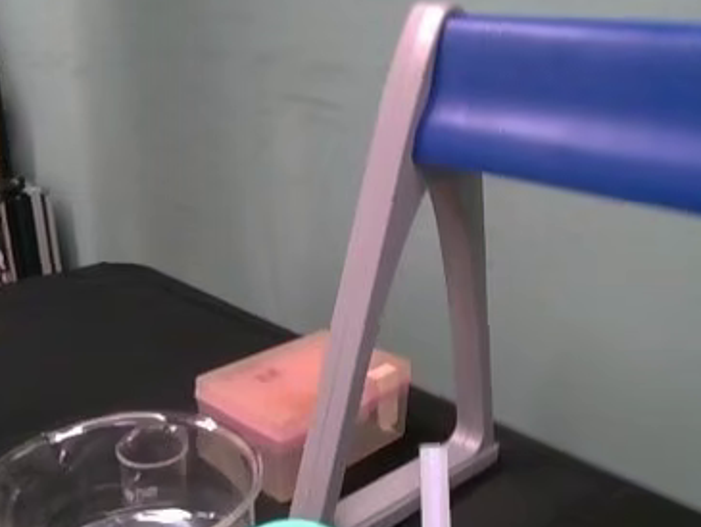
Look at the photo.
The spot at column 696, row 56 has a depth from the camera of 27.0 cm.
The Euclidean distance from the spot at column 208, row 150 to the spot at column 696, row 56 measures 103.2 cm.
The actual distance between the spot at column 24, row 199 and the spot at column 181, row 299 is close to 61.0 cm.
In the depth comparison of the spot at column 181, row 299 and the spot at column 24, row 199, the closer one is the spot at column 181, row 299.
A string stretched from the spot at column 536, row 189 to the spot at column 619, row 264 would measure 11.8 cm.
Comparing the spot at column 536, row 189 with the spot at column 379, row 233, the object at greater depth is the spot at column 536, row 189.
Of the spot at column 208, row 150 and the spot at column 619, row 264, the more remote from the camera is the spot at column 208, row 150.
